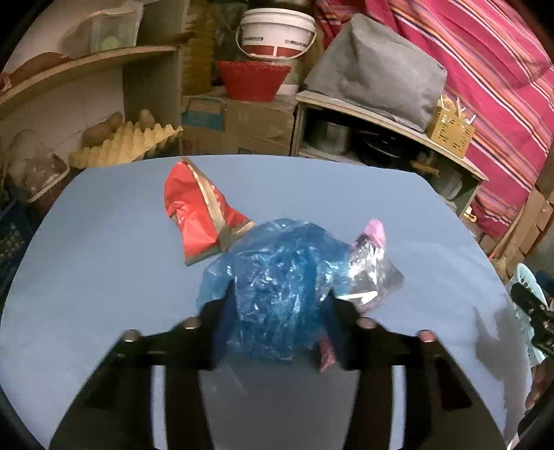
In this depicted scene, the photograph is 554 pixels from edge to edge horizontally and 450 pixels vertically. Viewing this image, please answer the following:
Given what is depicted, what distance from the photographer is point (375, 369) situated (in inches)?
1.95

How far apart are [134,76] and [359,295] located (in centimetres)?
81.8

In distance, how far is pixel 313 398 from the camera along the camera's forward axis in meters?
0.110

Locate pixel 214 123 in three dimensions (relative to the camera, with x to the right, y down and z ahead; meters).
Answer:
(-0.184, -0.304, 0.553)

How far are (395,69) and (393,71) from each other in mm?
10

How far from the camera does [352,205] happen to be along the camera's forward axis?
273 mm

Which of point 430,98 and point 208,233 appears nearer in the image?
point 208,233

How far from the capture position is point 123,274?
0.154 m

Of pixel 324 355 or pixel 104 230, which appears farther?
pixel 104 230

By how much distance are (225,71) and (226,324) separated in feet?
2.170

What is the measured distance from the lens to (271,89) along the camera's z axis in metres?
0.554

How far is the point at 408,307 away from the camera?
169mm

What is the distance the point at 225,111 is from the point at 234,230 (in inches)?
18.93

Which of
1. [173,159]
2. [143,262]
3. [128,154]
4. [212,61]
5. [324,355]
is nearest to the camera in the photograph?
[324,355]

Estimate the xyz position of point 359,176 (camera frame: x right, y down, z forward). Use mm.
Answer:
(138, -86, 332)

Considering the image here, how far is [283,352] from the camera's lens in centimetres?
10.5

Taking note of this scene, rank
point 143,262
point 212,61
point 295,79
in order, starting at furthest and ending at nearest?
point 295,79 > point 212,61 > point 143,262

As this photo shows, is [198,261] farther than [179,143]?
No

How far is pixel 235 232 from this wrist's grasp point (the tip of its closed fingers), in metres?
0.083

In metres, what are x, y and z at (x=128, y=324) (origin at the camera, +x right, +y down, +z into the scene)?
(-0.117, 0.076, 0.125)

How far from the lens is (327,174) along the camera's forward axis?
1.040ft

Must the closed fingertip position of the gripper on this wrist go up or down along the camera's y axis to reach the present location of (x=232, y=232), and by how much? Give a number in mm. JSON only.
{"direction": "up", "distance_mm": 30}

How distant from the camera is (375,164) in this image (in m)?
0.702

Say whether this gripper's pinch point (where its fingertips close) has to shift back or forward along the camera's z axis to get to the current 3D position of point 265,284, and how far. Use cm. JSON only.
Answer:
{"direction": "back", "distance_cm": 2.5}

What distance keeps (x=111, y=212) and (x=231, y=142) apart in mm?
445

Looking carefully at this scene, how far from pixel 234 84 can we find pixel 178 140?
242 millimetres

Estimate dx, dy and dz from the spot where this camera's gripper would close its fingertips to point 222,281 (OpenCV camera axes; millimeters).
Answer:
(-31, -4, -16)
